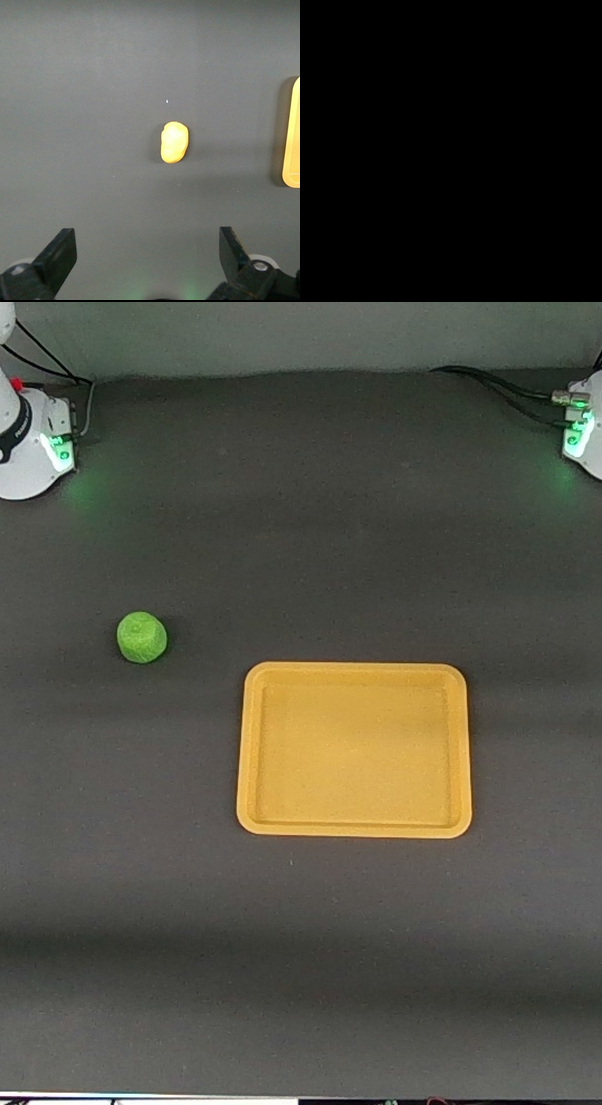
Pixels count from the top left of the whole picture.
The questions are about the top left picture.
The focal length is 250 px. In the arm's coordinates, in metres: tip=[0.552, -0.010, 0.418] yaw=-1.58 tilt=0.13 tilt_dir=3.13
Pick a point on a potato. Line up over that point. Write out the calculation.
Potato: at (173, 142)
Going straight down, the gripper lands at: (159, 138)
Offset right in the picture ≈ 0.033 m
Offset up in the picture ≈ 0.001 m
Picture right, in the arm's axes = (cos(yaw), sin(yaw)) = (cos(-1.58), sin(-1.58)) = (-0.009, -1.000)
Picture up, in the arm's axes = (-sin(yaw), cos(yaw)) = (1.000, -0.009)
Move = offset right × picture right + offset up × picture up = 0.033 × (-0.009, -1.000) + 0.001 × (1.000, -0.009) = (0.001, -0.033) m
Goal = tip + move = (0.552, -0.010) + (0.001, -0.033) = (0.553, -0.043) m
Length of the move = √(0.001² + (-0.033)²) = 0.033 m
Lined up to begin with (within 0.02 m)? 0.033 ≥ 0.02, so no
